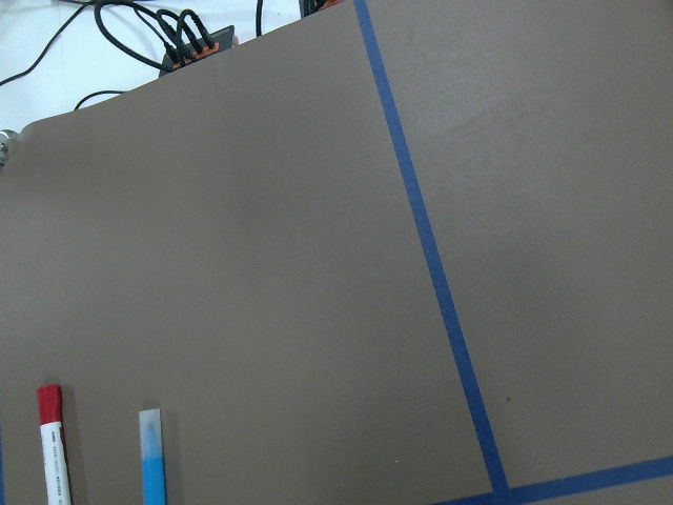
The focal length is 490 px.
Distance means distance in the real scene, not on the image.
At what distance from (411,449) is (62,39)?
67.9 centimetres

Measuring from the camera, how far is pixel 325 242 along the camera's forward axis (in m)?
0.38

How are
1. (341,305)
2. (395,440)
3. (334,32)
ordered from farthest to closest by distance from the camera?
(334,32)
(341,305)
(395,440)

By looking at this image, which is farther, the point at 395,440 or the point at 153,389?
the point at 153,389

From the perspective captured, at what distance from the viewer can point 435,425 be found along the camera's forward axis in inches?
12.88

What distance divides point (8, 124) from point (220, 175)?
42.4 cm

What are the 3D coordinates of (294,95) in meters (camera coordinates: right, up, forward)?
(-0.036, 0.132, 0.413)

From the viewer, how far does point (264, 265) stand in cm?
38.6

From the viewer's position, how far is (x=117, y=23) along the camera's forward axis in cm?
63.0

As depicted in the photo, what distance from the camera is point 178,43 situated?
1.601ft

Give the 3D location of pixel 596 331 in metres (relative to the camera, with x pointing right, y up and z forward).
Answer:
(0.169, -0.053, 0.314)

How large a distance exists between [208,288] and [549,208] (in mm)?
266

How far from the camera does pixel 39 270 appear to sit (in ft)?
1.46

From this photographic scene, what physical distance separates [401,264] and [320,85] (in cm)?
16.9

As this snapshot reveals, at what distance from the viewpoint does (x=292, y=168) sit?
39.9 cm

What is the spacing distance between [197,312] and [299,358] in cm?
9.5

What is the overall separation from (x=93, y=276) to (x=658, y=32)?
48.7 cm

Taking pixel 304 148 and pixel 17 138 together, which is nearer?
pixel 304 148

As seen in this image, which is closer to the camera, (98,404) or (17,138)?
(98,404)

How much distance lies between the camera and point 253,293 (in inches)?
15.10

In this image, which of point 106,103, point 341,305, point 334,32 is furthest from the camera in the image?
point 106,103

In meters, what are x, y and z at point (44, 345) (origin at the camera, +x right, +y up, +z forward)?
(-0.256, -0.083, 0.425)

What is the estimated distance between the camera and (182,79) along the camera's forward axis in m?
0.45
